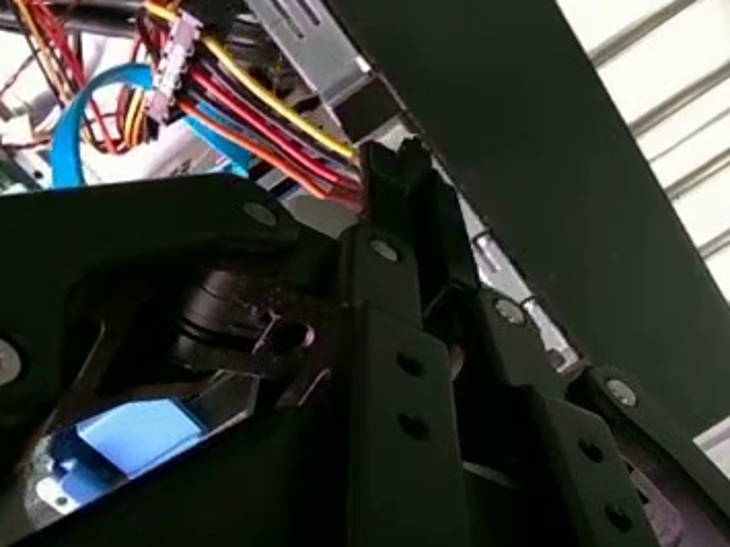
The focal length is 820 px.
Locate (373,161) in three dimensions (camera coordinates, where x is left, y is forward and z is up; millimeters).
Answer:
(-1, 151, 21)

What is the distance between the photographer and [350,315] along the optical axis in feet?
0.329

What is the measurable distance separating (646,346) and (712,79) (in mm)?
206

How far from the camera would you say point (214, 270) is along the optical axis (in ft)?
0.350

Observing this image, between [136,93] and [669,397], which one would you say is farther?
[136,93]

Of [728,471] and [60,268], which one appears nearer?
[60,268]

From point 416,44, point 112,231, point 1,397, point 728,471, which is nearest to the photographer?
point 1,397

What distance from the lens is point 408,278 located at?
0.117m

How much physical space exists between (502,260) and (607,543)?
113 mm

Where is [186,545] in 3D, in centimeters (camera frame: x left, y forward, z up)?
(1.5, 6.9, -2.3)

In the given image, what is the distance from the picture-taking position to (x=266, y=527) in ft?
0.246

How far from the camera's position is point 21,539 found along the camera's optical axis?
0.067 metres

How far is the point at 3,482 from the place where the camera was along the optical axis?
7.3cm

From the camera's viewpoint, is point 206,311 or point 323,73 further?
point 323,73

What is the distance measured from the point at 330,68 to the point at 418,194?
3.5 cm

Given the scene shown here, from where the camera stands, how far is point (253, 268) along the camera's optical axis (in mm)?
112

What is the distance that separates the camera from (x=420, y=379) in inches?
3.64

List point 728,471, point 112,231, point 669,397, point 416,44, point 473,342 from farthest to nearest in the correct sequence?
point 728,471, point 669,397, point 416,44, point 473,342, point 112,231

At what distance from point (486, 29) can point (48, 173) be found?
0.233 m

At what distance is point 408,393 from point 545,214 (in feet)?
0.333

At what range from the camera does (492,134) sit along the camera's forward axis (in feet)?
0.557

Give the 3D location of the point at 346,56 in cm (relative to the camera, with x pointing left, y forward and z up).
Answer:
(0.4, 16.2, 4.3)

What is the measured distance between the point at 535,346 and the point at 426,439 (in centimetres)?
4.3
